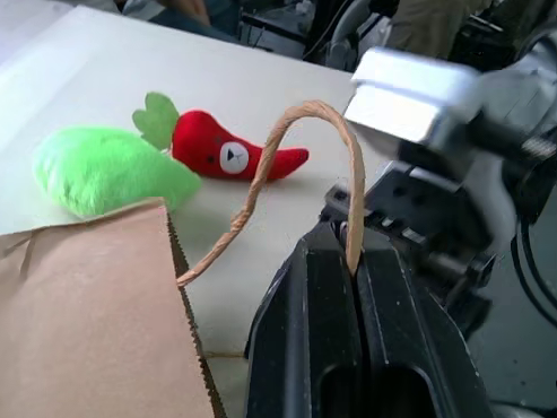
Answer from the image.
(1) If you measured straight from the surface at (469, 240) to the surface at (423, 99) with a ruler, what would you get? Reply in plain English.
Solution: approx 2.6 in
(2) What's the spatial distance between the surface at (449, 139) and the surface at (44, 275)? Reply in plain English.
Solution: Best guess: 5.7 in.
(3) Which is closest to the camera between the surface at (423, 99) and the surface at (346, 281)? Reply in plain English.
Solution: The surface at (346, 281) is closer.
(4) What's the range from the camera to the surface at (449, 139)? Reply in plain English.
Solution: Depth: 5.8 in.
(5) Range to the surface at (44, 275)? Reply in plain English.
Solution: It's roughly 6.1 in from the lens.
(6) Report the depth value at the surface at (469, 240). Reply in plain English.
Solution: I'd say 7.1 in.
